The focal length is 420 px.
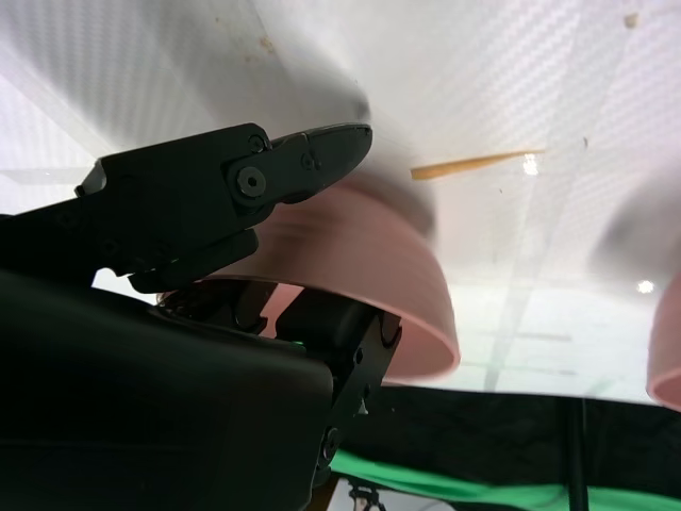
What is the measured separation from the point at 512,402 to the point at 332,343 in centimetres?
72.2

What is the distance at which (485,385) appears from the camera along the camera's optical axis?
17.47 inches

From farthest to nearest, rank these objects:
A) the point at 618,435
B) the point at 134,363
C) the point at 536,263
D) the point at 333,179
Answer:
the point at 618,435 → the point at 536,263 → the point at 333,179 → the point at 134,363

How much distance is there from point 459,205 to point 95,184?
136 mm

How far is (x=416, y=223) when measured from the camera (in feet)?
0.616

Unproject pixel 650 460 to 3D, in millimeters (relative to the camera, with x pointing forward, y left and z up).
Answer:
(619, -459, -302)

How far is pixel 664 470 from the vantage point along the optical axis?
0.607 metres

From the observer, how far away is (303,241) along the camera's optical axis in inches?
4.60

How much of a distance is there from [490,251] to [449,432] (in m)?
0.611

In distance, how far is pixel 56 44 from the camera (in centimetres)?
12.9

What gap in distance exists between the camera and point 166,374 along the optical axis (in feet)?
0.207

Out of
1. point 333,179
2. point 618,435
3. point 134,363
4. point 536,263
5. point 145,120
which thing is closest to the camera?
point 134,363

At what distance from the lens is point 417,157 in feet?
0.492

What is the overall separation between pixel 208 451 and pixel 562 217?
156 millimetres

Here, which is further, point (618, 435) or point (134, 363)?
point (618, 435)

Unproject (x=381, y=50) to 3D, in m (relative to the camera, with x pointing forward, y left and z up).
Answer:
(0.114, -0.010, 0.057)

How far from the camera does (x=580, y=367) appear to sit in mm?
336

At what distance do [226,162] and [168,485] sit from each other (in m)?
0.058

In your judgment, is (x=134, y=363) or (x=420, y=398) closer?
(x=134, y=363)

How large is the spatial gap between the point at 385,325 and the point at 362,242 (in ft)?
0.085

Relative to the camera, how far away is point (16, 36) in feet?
0.423

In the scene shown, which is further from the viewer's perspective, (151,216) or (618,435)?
(618,435)

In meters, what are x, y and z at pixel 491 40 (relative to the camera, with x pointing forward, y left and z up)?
(0.107, -0.038, 0.056)
